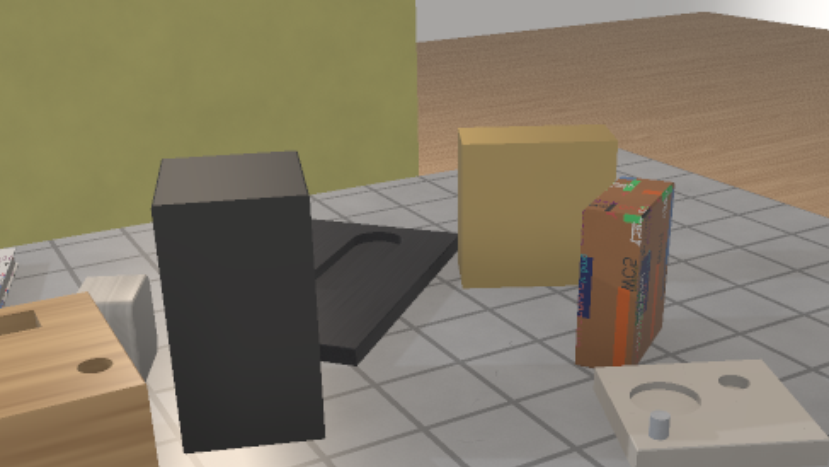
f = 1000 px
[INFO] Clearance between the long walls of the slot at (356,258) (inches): 1 inch
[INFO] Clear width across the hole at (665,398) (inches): 1 inch
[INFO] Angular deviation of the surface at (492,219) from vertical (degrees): 0 degrees
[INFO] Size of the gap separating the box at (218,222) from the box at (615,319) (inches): 4 inches
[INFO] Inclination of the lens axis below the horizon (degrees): 19 degrees
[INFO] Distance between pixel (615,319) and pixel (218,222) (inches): 7 inches
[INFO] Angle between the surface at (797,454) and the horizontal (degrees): 90 degrees
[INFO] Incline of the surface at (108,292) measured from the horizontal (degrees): 0 degrees
